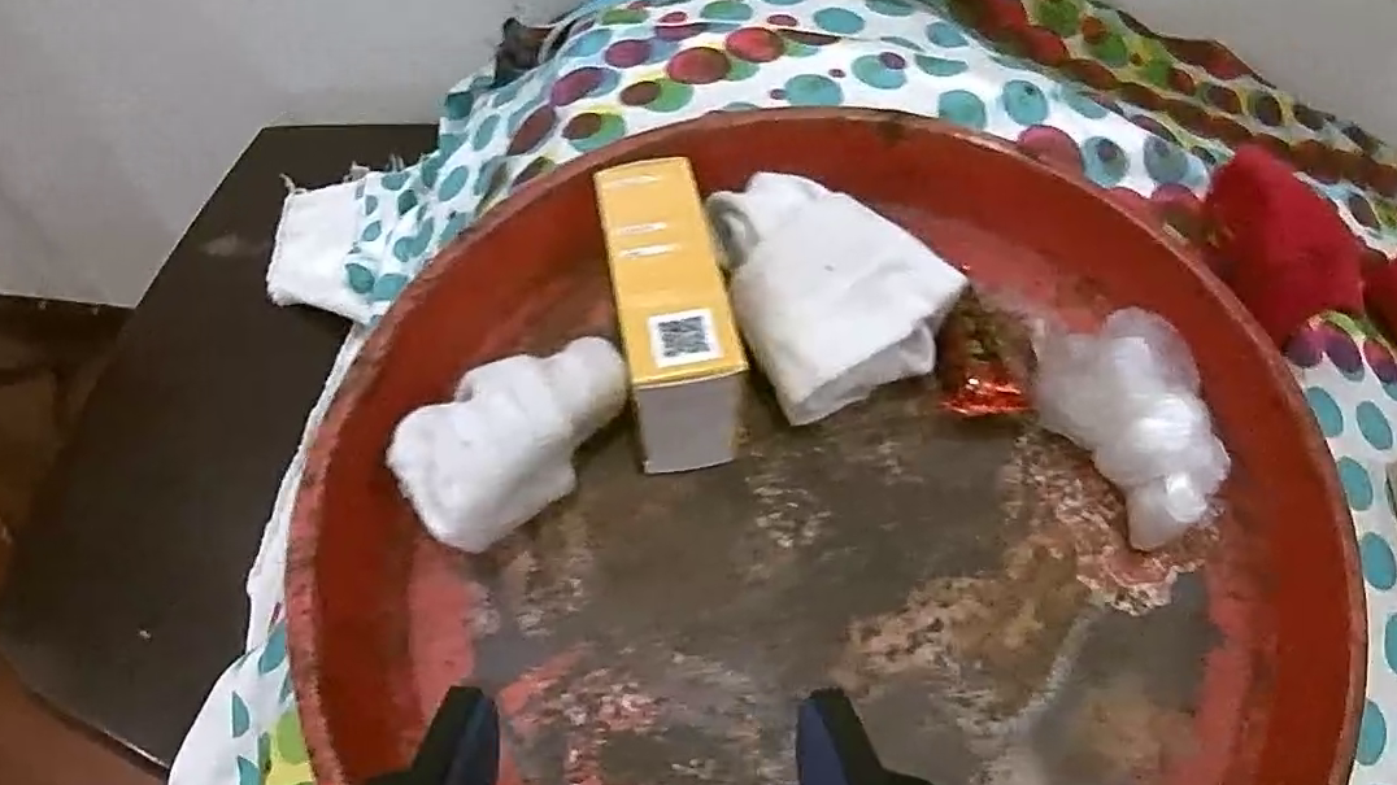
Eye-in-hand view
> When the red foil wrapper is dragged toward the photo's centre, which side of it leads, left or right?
left
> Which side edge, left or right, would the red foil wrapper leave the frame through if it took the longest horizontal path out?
left
